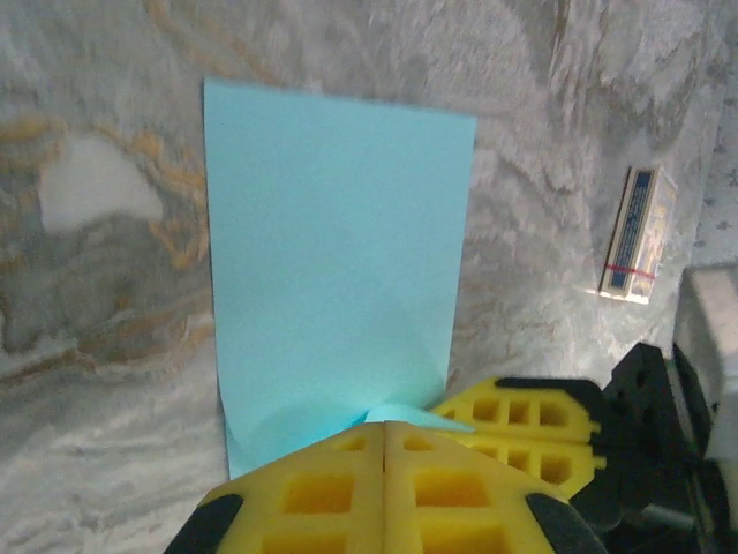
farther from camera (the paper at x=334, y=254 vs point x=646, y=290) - Point x=646, y=290.
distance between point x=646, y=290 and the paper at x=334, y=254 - 283 millimetres.
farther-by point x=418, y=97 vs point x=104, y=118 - 59 millimetres.
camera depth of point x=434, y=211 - 158 millimetres.
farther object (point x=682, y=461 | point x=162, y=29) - Point x=682, y=461.
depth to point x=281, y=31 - 107 millimetres.
